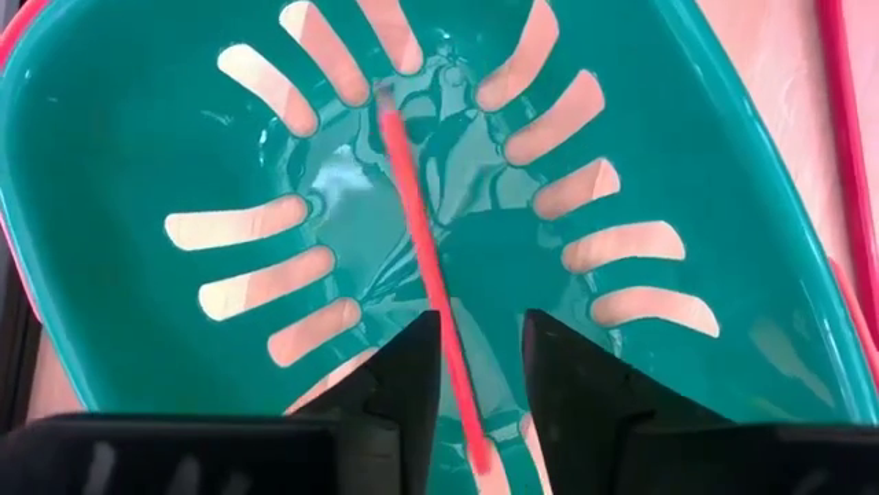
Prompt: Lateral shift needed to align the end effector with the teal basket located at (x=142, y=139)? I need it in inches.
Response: Just about 4 in to the left.

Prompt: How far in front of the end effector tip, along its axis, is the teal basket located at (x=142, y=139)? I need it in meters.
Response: About 0.05 m along the axis.

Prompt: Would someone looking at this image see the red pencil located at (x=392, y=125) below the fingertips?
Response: No.

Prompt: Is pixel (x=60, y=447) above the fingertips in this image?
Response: No.

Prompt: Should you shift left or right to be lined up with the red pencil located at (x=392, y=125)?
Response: From what I can see, left.

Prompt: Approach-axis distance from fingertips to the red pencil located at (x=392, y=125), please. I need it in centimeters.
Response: About 10 cm along the axis.

